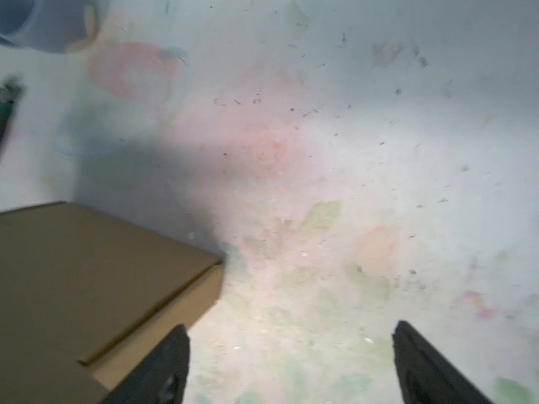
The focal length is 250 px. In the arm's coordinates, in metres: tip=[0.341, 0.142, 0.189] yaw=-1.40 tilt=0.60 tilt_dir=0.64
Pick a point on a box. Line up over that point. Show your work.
Box: at (62, 290)
Where the gripper would land: (333, 256)
Offset right in the image ≈ -0.209 m
Offset up in the image ≈ -0.015 m
Image right, in the arm's axes = (cos(yaw), sin(yaw)) = (cos(-1.40), sin(-1.40)) = (0.170, -0.985)
Image up, in the arm's axes = (-sin(yaw), cos(yaw)) = (0.985, 0.170)
Move = offset right * image right + offset up * image up = -0.209 * (0.170, -0.985) + (-0.015) * (0.985, 0.170) = (-0.050, 0.203) m
New position = tip + move = (0.341, 0.142) + (-0.050, 0.203) = (0.291, 0.345) m
Length of the move = sqrt((-0.050)^2 + 0.203^2) = 0.209 m
Lined up to begin with (within 0.02 m)? 0.209 >= 0.02, so no
